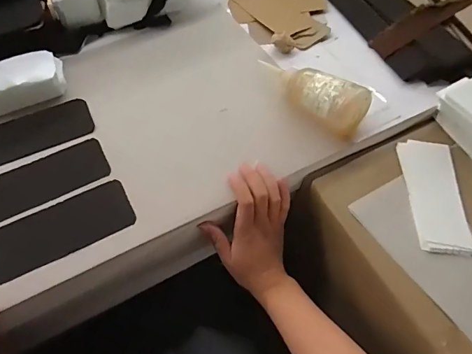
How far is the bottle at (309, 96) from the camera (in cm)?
53.1
